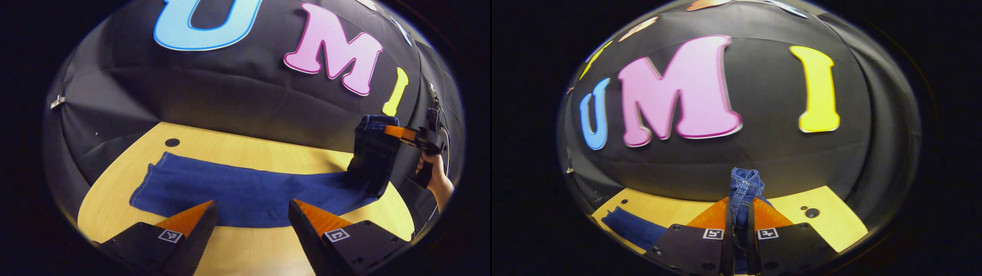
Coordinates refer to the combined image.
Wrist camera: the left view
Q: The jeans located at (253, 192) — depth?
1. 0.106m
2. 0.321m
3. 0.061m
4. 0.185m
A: 2.
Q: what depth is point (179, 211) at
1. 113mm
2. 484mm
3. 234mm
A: 3.
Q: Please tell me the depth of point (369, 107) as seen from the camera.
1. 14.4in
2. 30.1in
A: 1.
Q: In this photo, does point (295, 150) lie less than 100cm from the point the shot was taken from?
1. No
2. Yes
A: 2.
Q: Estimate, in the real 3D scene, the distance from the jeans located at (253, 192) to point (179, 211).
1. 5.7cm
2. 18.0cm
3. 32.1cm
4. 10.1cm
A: 2.
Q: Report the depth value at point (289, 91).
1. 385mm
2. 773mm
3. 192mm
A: 1.
